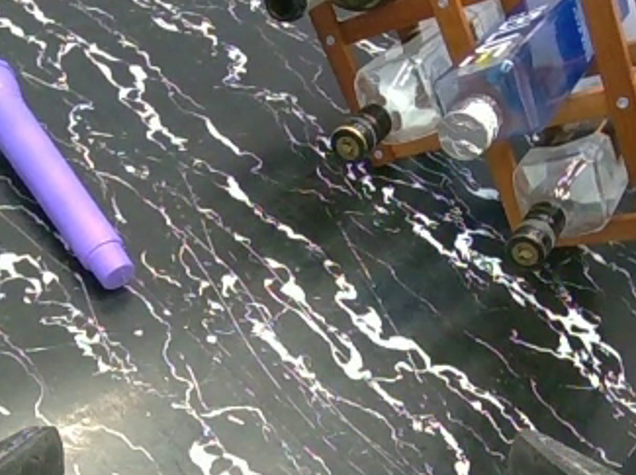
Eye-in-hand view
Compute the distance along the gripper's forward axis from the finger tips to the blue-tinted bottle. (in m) 0.363
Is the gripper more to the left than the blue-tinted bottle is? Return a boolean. true
